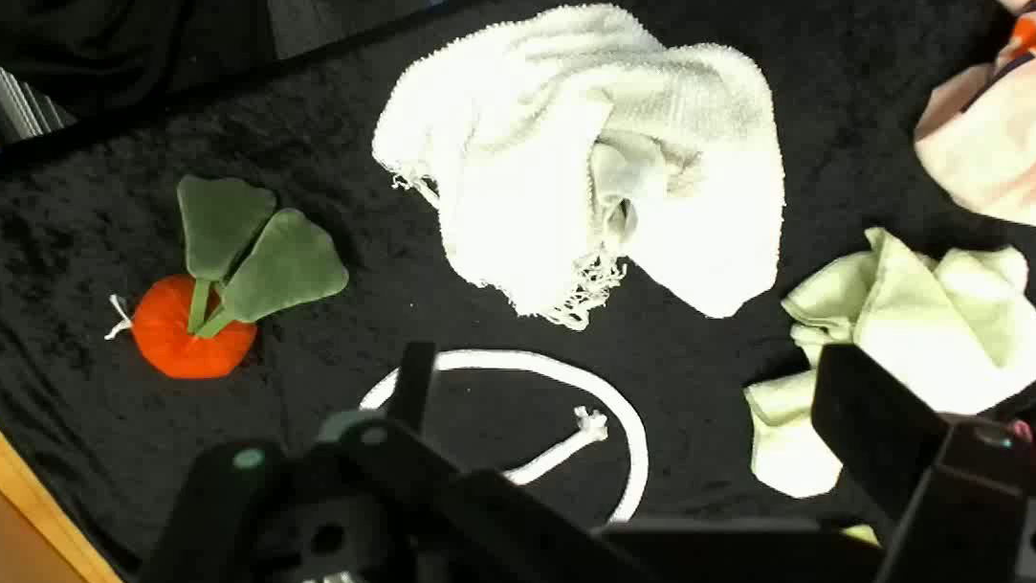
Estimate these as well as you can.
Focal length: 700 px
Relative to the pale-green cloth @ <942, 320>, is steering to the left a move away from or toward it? Away from
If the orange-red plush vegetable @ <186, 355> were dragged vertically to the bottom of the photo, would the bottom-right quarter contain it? No
